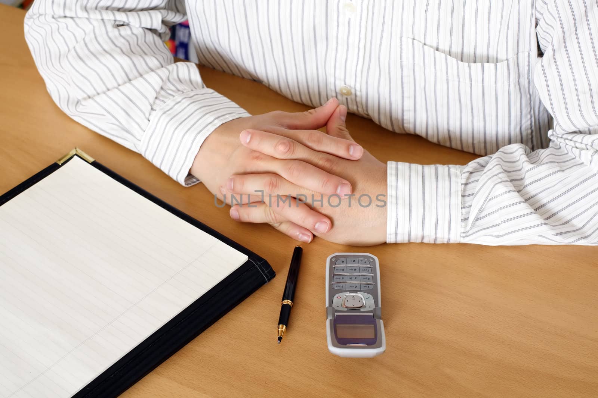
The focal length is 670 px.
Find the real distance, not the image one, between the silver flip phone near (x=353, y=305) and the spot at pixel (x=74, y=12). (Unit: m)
approx. 0.619 m

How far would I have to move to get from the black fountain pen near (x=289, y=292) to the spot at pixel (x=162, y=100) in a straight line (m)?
approx. 0.364 m

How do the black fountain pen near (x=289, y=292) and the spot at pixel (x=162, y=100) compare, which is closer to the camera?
the black fountain pen near (x=289, y=292)

